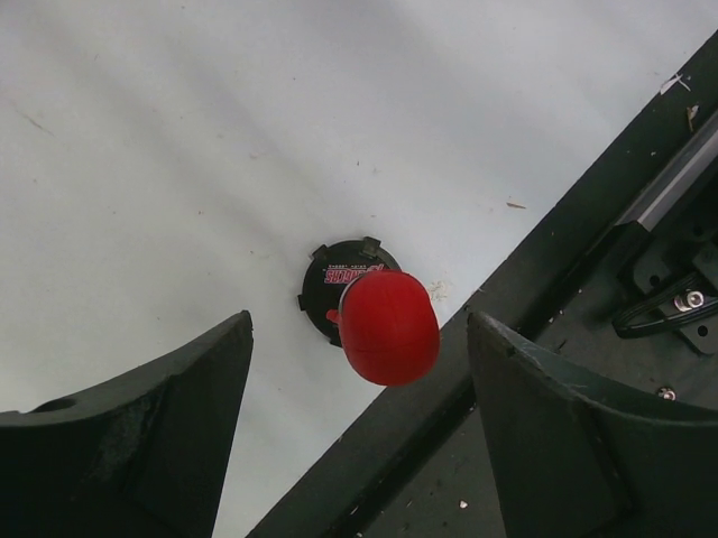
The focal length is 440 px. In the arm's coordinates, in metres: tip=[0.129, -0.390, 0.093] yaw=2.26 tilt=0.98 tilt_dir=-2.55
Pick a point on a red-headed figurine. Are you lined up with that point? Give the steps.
Red-headed figurine: pixel (386, 326)
Where the gripper would land if lowered straight down: (357, 324)
Offset right in the image ≈ 0.009 m
Offset up in the image ≈ -0.001 m
Image right, in the arm's axes = (cos(yaw), sin(yaw)) = (cos(2.26), sin(2.26)) = (-0.636, 0.772)
Image up, in the arm's axes = (-sin(yaw), cos(yaw)) = (-0.772, -0.636)
Move = offset right × image right + offset up × image up = 0.009 × (-0.636, 0.772) + (-0.001) × (-0.772, -0.636) = (-0.005, 0.008) m
Target = tip + move = (0.129, -0.390) + (-0.005, 0.008) = (0.124, -0.382) m
Distance to move = √((-0.005)² + 0.008²) = 0.009 m
Lined up (within 0.02 m)? 0.009 < 0.02, so yes
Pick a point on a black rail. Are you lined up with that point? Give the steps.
Black rail: pixel (449, 378)
Where the gripper would land if lowered straight down: (357, 324)
Offset right in the image ≈ 0.061 m
Offset up in the image ≈ -0.033 m
Image right, in the arm's axes = (cos(yaw), sin(yaw)) = (cos(2.26), sin(2.26)) = (-0.636, 0.772)
Image up, in the arm's axes = (-sin(yaw), cos(yaw)) = (-0.772, -0.636)
Move = offset right × image right + offset up × image up = 0.061 × (-0.636, 0.772) + (-0.033) × (-0.772, -0.636) = (-0.013, 0.068) m
Target = tip + move = (0.129, -0.390) + (-0.013, 0.068) = (0.116, -0.322) m
Distance to move = √((-0.013)² + 0.068²) = 0.069 m
Lined up (within 0.02 m)? 0.069 ≥ 0.02, so no
